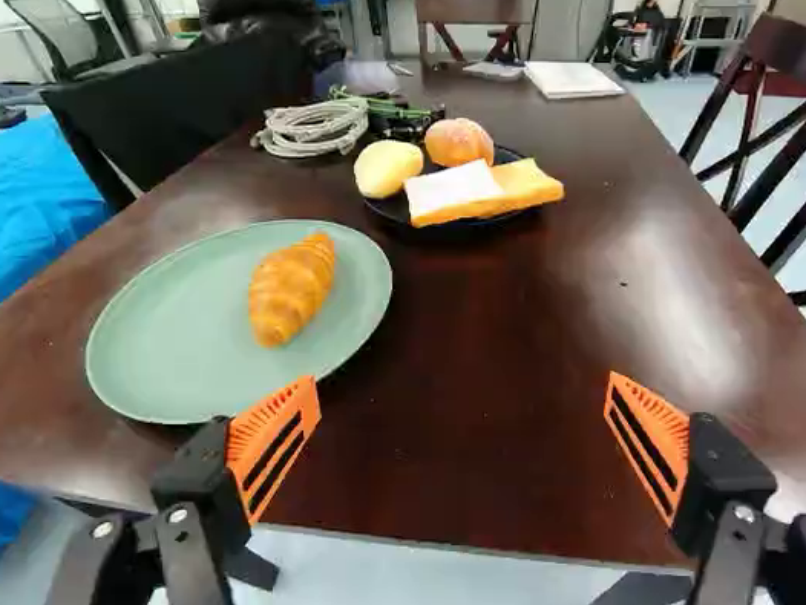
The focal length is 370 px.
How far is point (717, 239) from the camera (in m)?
0.421
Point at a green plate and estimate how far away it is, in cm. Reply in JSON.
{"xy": [176, 357], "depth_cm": 30.4}
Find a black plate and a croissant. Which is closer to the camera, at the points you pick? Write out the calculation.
Black plate: pixel (391, 209), depth ≈ 46.6 cm
Croissant: pixel (293, 277), depth ≈ 31.6 cm
Compare the depths: 31.6 < 46.6
Answer: croissant
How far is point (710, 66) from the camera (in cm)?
374.5
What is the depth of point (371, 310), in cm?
32.8
